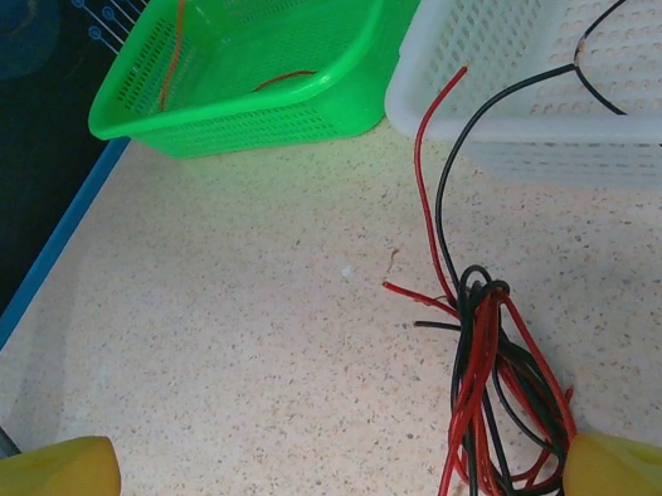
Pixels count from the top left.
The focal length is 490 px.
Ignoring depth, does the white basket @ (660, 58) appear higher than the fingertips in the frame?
yes
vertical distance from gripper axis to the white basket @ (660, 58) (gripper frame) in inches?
up: 2.4 inches
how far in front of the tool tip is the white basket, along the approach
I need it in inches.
11.2 inches
